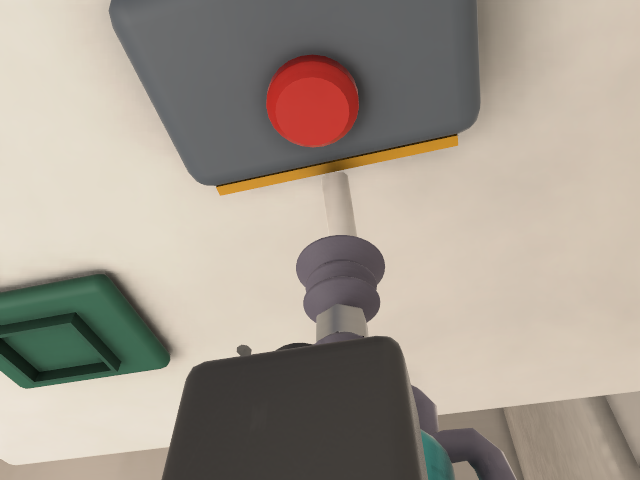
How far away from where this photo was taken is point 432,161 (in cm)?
26.2

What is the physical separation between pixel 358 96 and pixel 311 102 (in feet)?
0.071

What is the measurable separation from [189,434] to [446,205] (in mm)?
243

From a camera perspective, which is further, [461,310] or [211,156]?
[461,310]

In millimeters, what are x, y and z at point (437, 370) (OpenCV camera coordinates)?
(97, 108, 397)

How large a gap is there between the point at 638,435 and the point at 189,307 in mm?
534

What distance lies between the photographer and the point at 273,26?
0.172m

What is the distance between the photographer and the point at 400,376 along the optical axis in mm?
61

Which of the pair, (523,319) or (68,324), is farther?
(523,319)

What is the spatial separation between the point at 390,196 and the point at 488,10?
106 mm

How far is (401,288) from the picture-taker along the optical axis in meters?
0.330

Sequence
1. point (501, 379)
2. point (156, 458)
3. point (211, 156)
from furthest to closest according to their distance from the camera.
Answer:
point (156, 458)
point (501, 379)
point (211, 156)

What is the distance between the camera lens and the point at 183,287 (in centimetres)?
33.1

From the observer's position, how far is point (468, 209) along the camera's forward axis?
0.932ft

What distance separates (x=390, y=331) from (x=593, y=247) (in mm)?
148

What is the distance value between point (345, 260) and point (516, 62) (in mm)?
158

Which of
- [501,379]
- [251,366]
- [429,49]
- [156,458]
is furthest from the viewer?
[156,458]

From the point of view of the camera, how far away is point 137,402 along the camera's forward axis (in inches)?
17.05

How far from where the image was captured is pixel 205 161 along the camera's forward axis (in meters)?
0.210

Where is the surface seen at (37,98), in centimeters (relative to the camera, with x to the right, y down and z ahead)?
(-14.0, -7.0, 23.9)

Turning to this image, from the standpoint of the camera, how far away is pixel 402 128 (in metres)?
0.199

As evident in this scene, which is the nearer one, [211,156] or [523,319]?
[211,156]

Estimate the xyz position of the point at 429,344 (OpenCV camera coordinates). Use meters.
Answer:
(0.085, 0.081, 0.373)
